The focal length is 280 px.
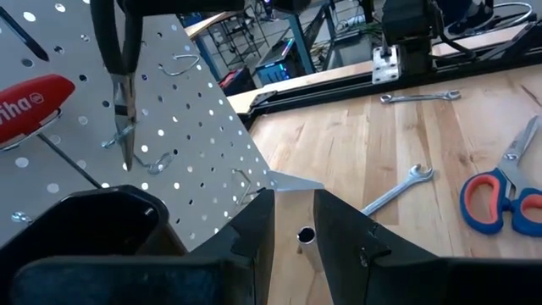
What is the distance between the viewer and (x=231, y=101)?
1.017 meters

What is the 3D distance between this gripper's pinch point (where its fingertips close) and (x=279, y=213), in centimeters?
30.1

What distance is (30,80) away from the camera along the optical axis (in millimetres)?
176

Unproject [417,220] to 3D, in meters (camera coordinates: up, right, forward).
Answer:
(-0.076, 0.166, 0.313)

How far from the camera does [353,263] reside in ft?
0.222

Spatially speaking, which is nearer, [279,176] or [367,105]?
[279,176]

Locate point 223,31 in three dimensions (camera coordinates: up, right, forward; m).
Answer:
(1.817, -0.734, 4.042)

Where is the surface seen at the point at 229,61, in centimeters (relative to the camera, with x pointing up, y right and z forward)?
(131.8, -61.8, 387.6)

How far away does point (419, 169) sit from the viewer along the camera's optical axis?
369 mm

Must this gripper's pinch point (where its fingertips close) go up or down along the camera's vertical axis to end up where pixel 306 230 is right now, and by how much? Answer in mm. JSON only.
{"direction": "down", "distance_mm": 63}

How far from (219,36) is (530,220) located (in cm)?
440.0

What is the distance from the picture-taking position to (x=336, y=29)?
9.694 feet

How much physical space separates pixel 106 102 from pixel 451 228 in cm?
36.0

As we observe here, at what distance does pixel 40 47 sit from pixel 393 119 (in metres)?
0.469

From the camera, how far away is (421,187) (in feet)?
1.136

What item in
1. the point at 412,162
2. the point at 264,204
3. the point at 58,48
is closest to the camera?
the point at 264,204

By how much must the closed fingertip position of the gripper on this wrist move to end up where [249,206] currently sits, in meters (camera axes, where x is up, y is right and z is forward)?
(0.002, -0.018, -0.021)

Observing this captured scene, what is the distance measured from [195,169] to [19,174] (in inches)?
5.68

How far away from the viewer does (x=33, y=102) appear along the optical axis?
17.4cm

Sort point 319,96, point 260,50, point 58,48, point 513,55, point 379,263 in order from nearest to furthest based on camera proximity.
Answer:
point 379,263 < point 58,48 < point 513,55 < point 319,96 < point 260,50

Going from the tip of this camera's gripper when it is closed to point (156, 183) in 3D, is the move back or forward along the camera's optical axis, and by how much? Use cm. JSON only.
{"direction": "forward", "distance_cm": 14.0}

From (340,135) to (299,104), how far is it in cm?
17.5

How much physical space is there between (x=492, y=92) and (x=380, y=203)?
280 mm

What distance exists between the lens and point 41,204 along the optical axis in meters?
0.179

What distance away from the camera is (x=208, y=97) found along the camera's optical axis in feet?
1.072

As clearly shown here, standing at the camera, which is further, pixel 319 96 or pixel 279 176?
pixel 319 96

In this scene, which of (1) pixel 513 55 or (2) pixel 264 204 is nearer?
(2) pixel 264 204
